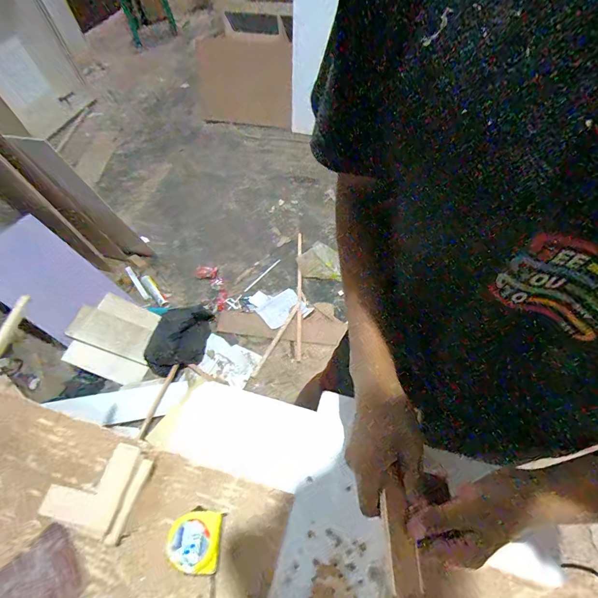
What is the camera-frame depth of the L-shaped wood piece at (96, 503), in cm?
48.5
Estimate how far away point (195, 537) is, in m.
0.43
